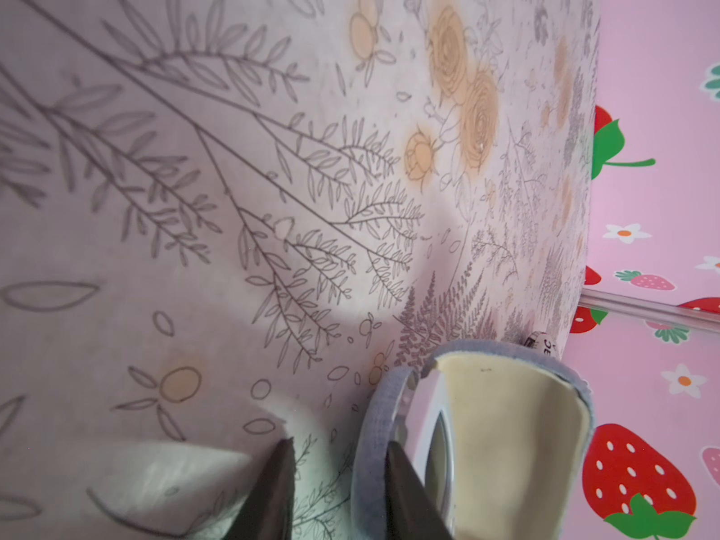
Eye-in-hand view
Relative to the camera, pixel x=465, y=302 is deeper than pixel x=427, y=197 by 0.05 m.
Pixel x=465, y=302 and pixel x=371, y=316 are 0.09 m apart.
Pixel x=509, y=197 has a depth from the camera of 0.21 m.
Looking at pixel x=512, y=160 and pixel x=326, y=21, the one further back is pixel x=512, y=160.
The image puts pixel x=141, y=373 at a depth of 0.06 m.
